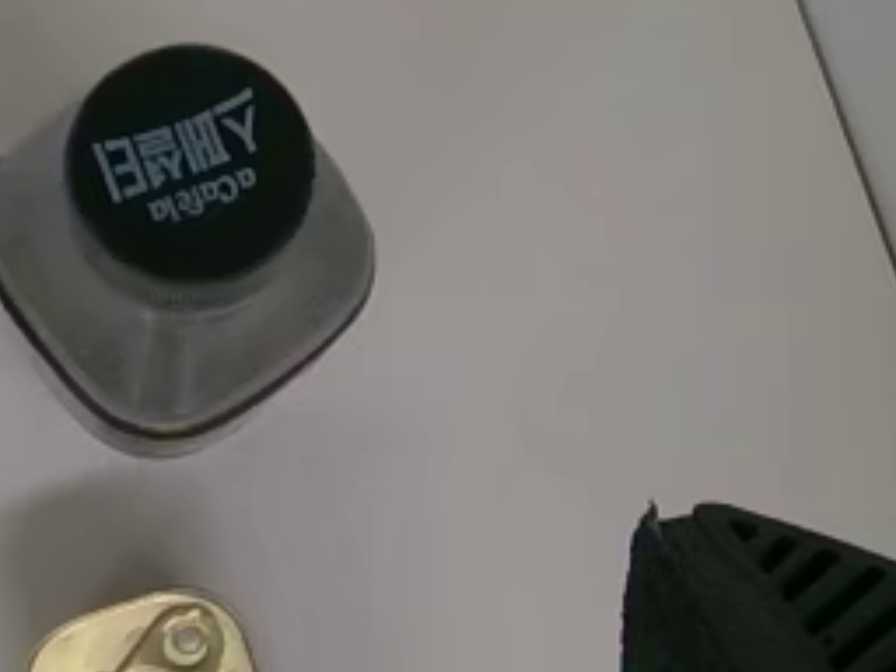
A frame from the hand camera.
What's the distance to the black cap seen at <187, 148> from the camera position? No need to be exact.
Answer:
About 0.21m.
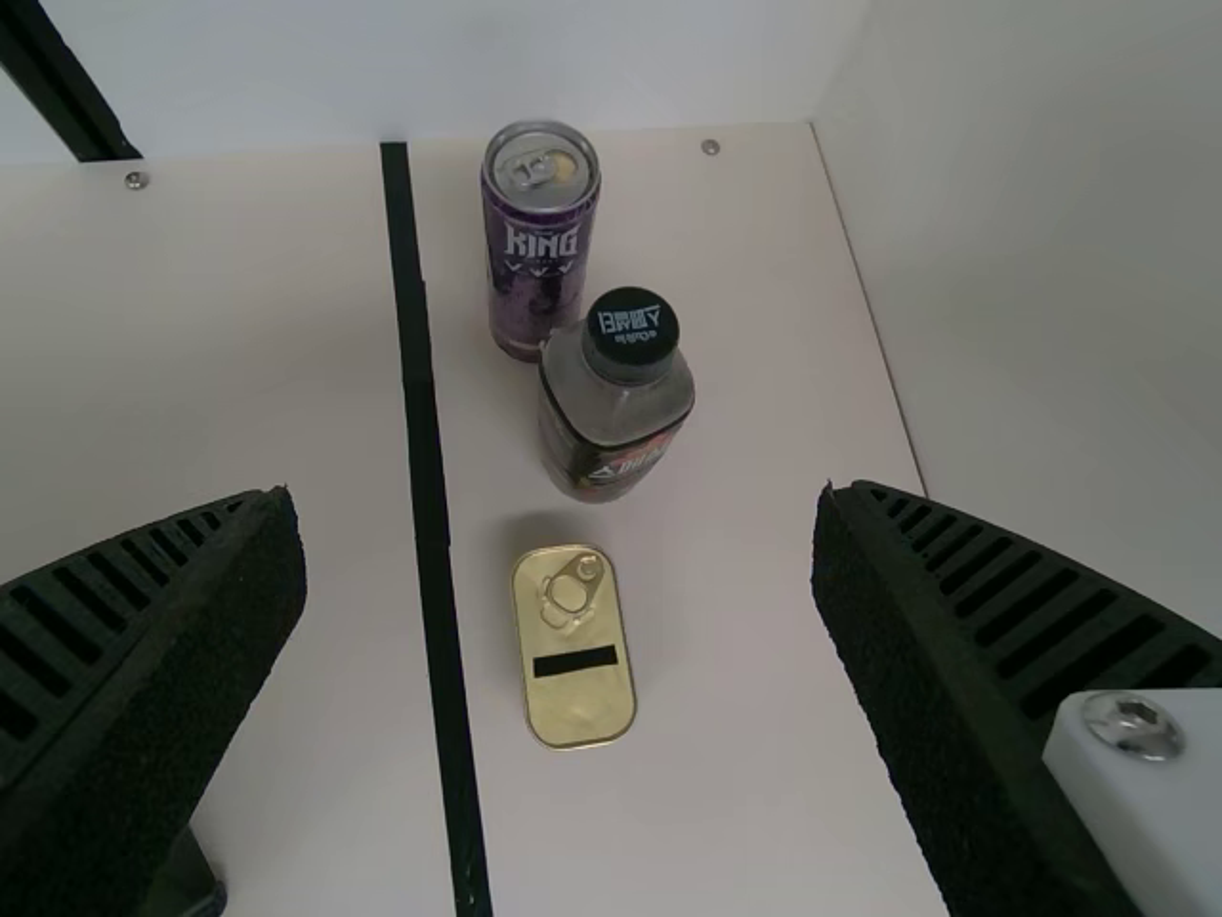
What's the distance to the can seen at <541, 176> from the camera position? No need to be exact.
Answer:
About 0.35m.
